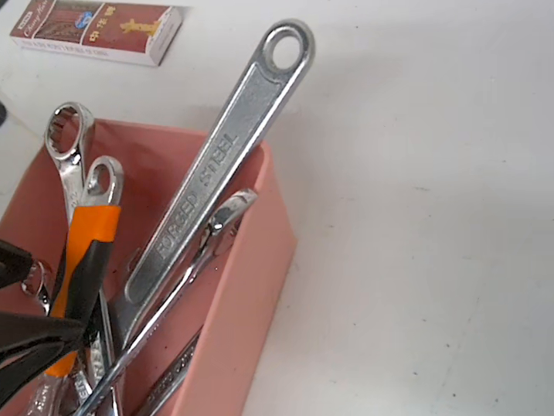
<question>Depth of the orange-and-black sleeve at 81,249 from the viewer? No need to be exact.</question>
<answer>28 centimetres.</answer>
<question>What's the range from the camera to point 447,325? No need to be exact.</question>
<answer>28 centimetres.</answer>
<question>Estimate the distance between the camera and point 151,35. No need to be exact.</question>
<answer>43 centimetres.</answer>
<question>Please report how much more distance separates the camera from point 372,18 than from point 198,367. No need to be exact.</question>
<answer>16 centimetres.</answer>
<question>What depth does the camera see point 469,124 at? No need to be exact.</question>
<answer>33 centimetres.</answer>
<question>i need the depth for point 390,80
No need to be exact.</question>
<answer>36 centimetres.</answer>
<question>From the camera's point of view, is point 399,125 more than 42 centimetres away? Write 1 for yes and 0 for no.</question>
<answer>0</answer>
